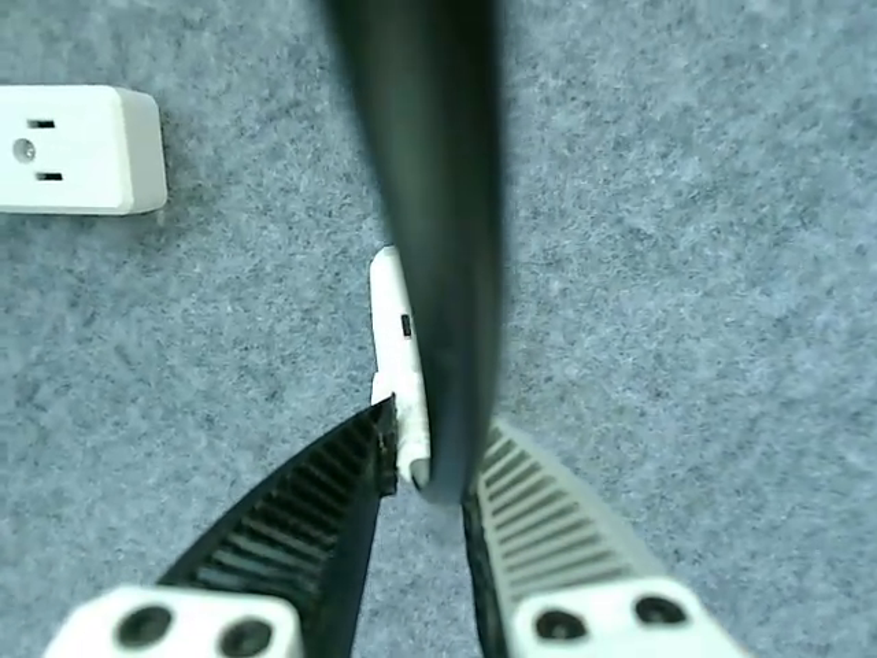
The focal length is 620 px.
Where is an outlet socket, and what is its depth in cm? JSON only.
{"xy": [76, 152], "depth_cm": 14.2}
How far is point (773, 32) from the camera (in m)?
0.145
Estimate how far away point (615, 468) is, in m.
0.187
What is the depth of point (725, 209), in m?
0.160
